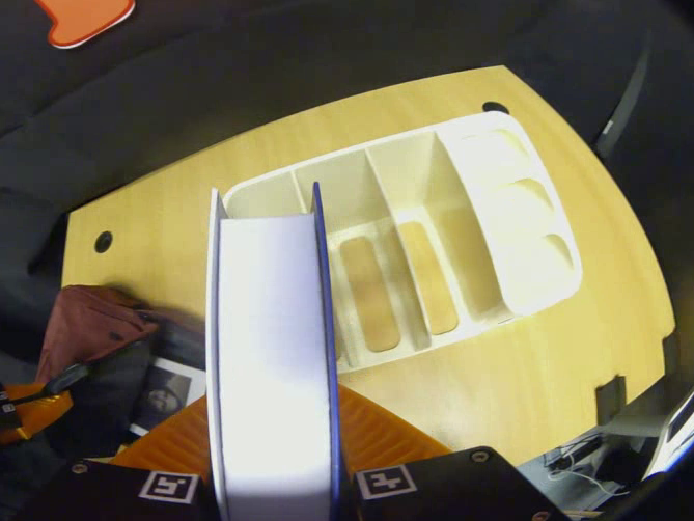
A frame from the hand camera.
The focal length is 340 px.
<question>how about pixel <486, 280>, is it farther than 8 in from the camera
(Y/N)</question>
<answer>Y.</answer>
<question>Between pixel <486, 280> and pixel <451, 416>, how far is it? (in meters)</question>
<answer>It comes to 0.218 m.</answer>
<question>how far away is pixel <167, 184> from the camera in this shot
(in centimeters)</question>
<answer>Roughly 58.4 cm.</answer>
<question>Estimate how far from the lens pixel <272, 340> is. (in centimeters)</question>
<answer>Looks like 10.8 cm.</answer>
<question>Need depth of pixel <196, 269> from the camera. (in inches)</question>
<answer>Depth: 20.1 in.</answer>
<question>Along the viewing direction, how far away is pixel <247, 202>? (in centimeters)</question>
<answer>The camera is 35.1 cm from pixel <247, 202>.</answer>
